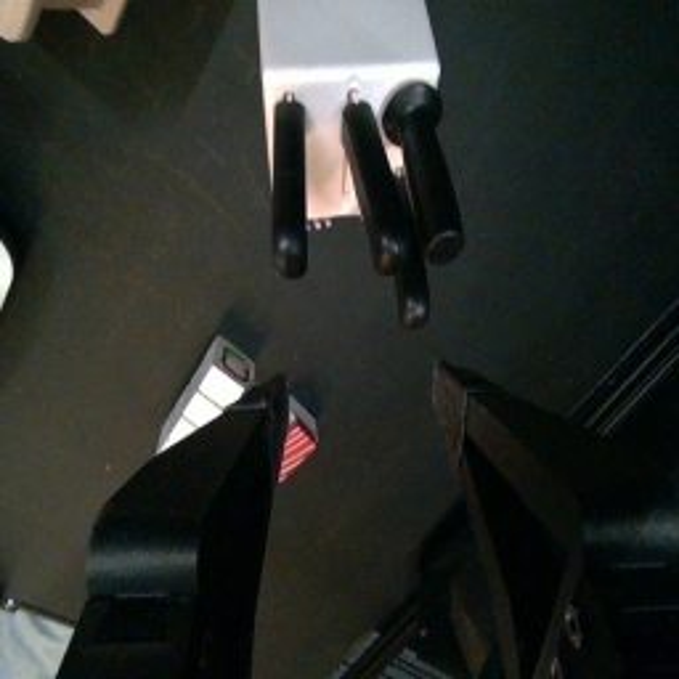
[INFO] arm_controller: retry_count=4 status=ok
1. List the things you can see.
Black gripper fingers, pale block with black-handled tools, small white item, red-striped item, dark surface
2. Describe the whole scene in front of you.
I'm looking at a dark surface with my two black gripper fingers open in the foreground. A pale block holding several black-handled tools stands at the top, and small white and red-striped items lie partly behind my left finger. Other objects are only partly visible around the edges.
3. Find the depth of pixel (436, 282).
332 millimetres
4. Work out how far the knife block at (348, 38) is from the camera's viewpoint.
156 millimetres
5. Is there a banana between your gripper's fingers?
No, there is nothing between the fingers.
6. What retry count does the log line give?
4 retries
